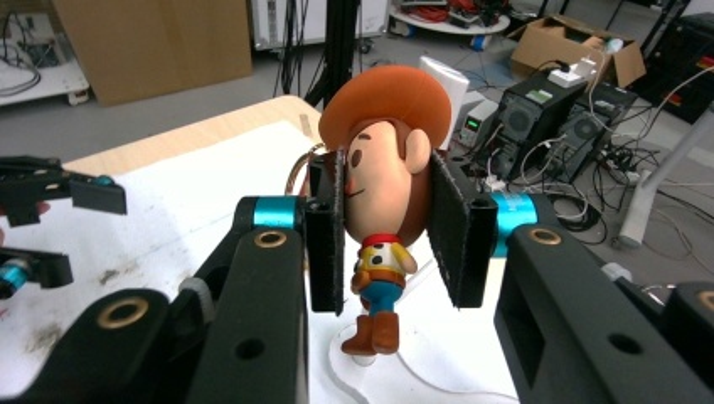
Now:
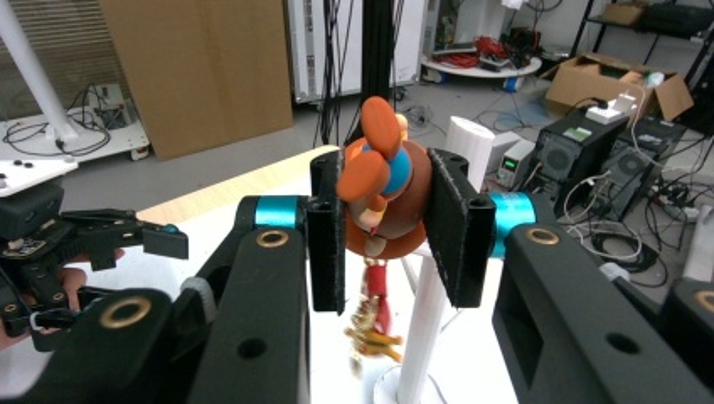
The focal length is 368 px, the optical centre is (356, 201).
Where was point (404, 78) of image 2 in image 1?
[372, 29]
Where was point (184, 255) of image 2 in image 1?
[122, 209]
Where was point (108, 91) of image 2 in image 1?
[34, 23]
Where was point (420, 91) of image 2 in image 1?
[387, 44]
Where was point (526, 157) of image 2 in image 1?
[489, 117]
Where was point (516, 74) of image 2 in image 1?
[484, 32]
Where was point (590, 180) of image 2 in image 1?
[547, 143]
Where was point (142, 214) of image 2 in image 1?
[76, 164]
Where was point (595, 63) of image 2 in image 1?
[561, 25]
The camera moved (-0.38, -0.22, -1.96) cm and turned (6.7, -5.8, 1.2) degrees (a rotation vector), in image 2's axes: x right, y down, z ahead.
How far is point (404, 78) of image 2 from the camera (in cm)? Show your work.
Same point in image 1: (372, 29)
Lens distortion: small
Corrected for the turn = (372, 29) rotated by (-6.7, 5.8, -1.2) degrees = (405, 77)
Disparity in x = 405 - 404 = 1 px, too small to triangulate
Estimated depth: about 247.5 cm
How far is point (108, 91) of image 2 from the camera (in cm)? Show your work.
Same point in image 1: (34, 23)
Lens distortion: small
Corrected for the turn = (34, 23) rotated by (-6.7, 5.8, -1.2) degrees = (104, 90)
Disparity in x = 104 - 108 = -4 px, too small to triangulate
Estimated depth: about 198.3 cm
